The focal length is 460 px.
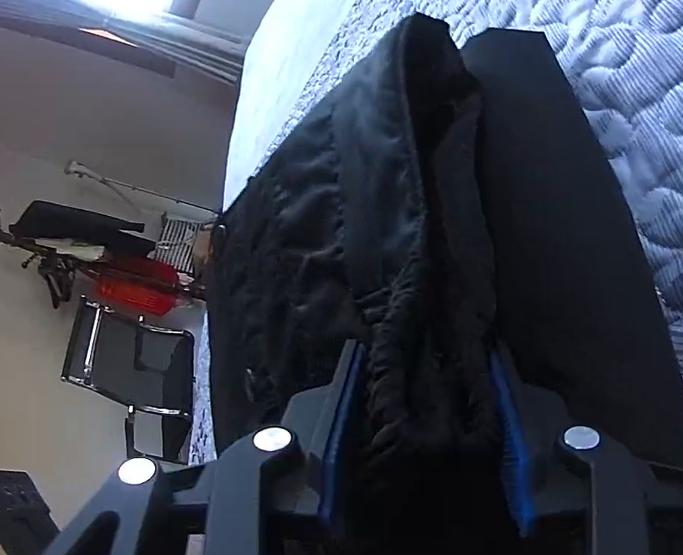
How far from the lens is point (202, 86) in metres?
2.313

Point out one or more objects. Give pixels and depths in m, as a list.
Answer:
- pants (307, 233): 0.170 m
- black chair (142, 361): 2.134 m

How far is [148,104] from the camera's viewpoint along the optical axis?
2383 mm

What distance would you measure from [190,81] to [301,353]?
8.242ft

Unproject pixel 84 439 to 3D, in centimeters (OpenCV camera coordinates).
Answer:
(-138.2, 86.1, 207.4)

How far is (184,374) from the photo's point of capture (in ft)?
6.775

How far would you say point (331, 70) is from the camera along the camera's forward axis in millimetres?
610

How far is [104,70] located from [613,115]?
2.719 meters

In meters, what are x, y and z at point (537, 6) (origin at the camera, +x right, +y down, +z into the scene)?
(0.096, -0.138, 0.191)

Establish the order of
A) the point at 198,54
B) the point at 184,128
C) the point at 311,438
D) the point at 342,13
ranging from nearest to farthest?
the point at 311,438, the point at 342,13, the point at 198,54, the point at 184,128

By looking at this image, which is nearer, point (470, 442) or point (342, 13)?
point (470, 442)

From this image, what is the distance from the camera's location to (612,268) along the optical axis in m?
0.119

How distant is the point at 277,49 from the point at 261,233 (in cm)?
112.3

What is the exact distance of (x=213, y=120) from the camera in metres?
2.511

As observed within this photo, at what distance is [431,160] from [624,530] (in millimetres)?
109

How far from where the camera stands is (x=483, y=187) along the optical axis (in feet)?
0.440

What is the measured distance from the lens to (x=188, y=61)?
2.020m

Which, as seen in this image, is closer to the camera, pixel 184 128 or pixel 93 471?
pixel 93 471
